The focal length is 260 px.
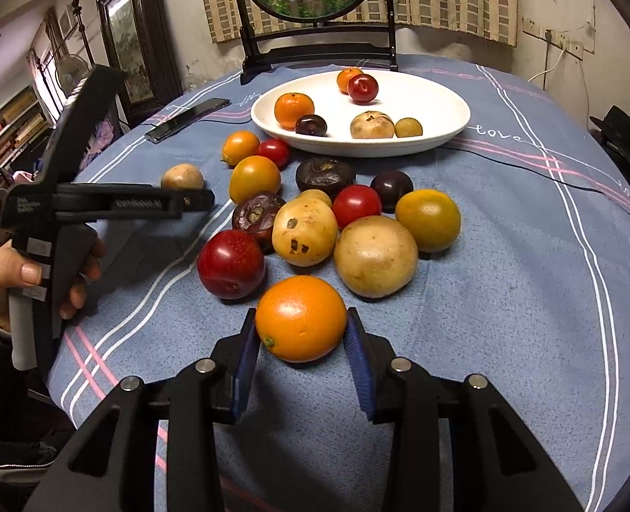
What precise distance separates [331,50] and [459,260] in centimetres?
55.9

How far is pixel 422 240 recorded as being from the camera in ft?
0.46

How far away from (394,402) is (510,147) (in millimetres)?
299

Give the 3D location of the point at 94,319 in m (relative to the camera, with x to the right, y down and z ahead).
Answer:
(-0.159, 0.048, 0.138)

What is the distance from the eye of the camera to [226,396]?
0.07 m

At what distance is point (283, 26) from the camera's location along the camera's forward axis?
827mm

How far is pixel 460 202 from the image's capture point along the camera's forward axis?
17.1 cm

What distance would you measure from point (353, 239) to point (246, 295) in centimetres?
6.5

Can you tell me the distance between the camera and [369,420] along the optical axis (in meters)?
0.07

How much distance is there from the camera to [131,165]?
30.6 centimetres

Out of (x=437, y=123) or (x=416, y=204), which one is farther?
(x=437, y=123)

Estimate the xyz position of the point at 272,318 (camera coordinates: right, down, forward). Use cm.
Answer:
(-1.6, 2.4, 9.9)

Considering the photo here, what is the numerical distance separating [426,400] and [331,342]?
4.9 centimetres

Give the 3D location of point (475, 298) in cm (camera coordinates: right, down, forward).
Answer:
(9.2, 2.5, 12.9)

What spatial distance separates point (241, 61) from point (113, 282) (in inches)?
57.38

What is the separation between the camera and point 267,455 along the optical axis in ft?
0.30

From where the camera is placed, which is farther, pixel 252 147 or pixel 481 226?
pixel 252 147

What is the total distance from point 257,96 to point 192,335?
14.20 inches

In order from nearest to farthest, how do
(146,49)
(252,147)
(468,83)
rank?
(252,147)
(468,83)
(146,49)

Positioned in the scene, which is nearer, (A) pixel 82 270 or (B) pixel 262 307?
(B) pixel 262 307

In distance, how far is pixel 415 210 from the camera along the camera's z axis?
140mm

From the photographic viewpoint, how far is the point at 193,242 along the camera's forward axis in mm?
186

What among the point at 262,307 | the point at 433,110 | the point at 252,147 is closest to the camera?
the point at 262,307
